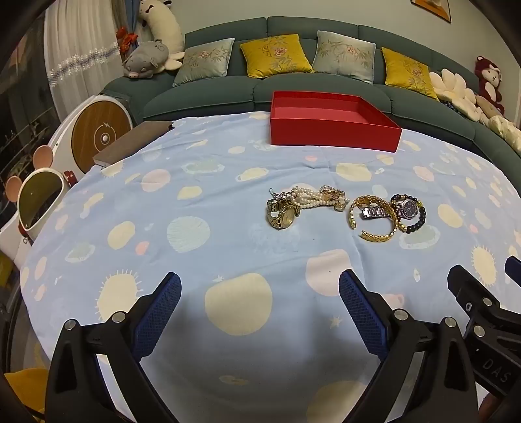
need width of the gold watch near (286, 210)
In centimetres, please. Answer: 3.3 cm, roughly.
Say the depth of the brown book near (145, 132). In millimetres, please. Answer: Maybe 426 mm.
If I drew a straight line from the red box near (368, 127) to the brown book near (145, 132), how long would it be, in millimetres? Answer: Close to 505 mm.
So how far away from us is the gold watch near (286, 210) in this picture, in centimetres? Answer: Estimated at 20.1 cm.
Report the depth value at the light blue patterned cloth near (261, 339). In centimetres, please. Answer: That's 13.1 cm.
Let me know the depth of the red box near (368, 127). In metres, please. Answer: Roughly 0.279 m.
